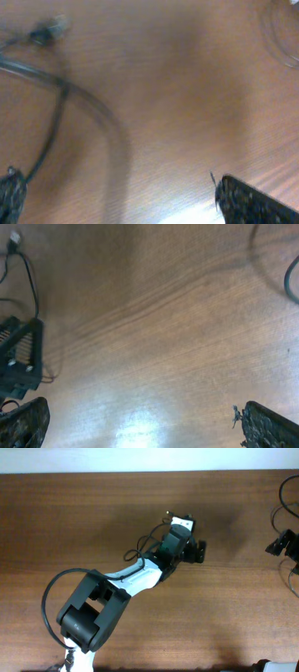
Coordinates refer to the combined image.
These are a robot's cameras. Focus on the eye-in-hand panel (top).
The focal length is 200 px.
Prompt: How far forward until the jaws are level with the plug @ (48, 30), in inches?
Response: 5.0 in.

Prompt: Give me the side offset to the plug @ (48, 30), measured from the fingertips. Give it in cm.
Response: 7.1 cm to the left.

